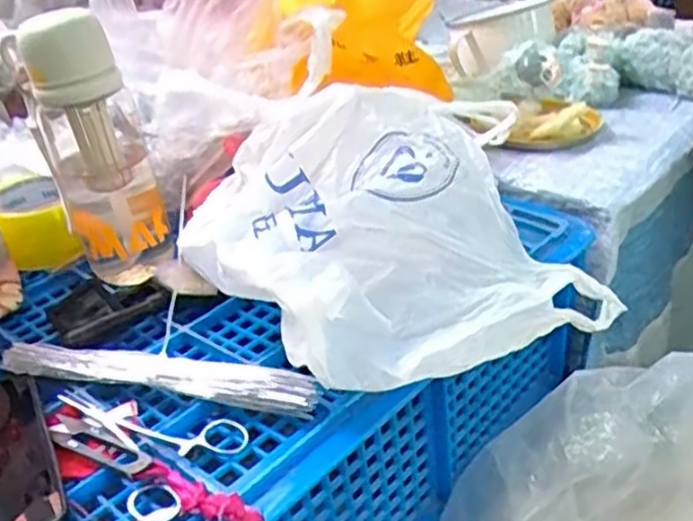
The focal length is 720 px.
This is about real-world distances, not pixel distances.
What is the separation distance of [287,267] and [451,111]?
0.754 feet

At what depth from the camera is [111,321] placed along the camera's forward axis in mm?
581

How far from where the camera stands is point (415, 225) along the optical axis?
501 mm

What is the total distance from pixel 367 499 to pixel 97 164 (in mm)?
361

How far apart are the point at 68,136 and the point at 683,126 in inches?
25.35

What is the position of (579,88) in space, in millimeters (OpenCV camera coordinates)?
(288, -213, 887)

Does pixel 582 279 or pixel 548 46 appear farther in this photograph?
pixel 548 46

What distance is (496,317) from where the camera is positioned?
48.3 cm

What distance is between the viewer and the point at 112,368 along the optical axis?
0.520 meters

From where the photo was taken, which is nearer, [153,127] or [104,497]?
[104,497]

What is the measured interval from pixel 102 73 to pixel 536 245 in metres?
0.377

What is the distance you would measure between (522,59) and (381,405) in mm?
584

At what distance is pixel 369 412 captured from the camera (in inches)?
18.28

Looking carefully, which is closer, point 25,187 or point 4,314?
point 4,314

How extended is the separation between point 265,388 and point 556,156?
1.446 feet

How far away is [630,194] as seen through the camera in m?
0.689

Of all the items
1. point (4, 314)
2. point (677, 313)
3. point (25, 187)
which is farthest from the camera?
point (677, 313)

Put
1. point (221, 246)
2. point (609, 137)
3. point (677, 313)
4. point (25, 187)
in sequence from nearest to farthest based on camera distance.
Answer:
point (221, 246), point (25, 187), point (609, 137), point (677, 313)

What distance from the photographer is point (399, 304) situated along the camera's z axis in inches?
19.92

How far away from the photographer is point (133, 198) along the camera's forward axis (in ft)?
2.228

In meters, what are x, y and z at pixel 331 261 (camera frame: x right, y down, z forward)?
(-0.010, 0.001, 0.493)

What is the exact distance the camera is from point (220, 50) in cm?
66.1

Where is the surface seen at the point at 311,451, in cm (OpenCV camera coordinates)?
(-2.2, 11.9, 44.8)
